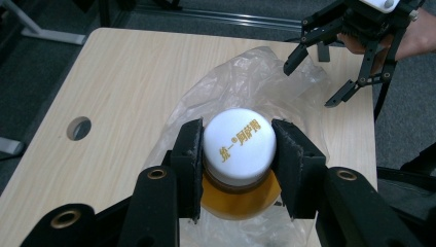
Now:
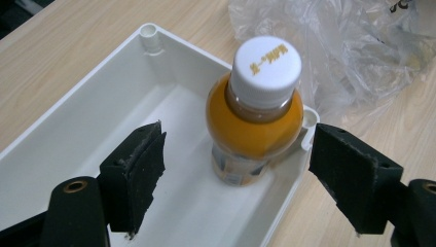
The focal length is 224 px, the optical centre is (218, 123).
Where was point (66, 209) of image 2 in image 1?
on the gripper
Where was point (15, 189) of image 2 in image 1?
out of view
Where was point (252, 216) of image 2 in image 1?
out of view
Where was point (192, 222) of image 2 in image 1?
out of view
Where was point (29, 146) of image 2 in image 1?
out of view
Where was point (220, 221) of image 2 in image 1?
out of view
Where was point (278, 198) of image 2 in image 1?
out of view
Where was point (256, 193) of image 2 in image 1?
out of view
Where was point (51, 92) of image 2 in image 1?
out of view
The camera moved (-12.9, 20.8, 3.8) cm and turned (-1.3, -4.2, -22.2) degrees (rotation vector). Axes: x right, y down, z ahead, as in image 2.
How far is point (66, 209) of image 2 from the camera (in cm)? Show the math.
In image 1: it moves with the camera, so can't triangulate
Estimated depth ~ 5.6 cm
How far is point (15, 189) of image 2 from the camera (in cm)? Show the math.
In image 1: out of view, so can't triangulate
Estimated depth ~ 19.4 cm
